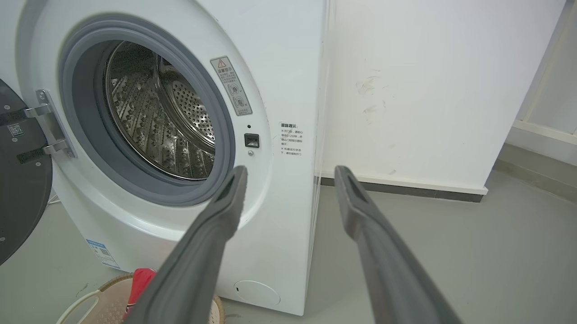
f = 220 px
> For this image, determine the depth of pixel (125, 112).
62.7 cm
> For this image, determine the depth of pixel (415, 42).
70.2 cm
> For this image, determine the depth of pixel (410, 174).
92.2 cm
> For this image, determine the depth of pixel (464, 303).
56.0 cm
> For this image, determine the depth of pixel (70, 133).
42.7 cm
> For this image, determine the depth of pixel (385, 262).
6.8 cm
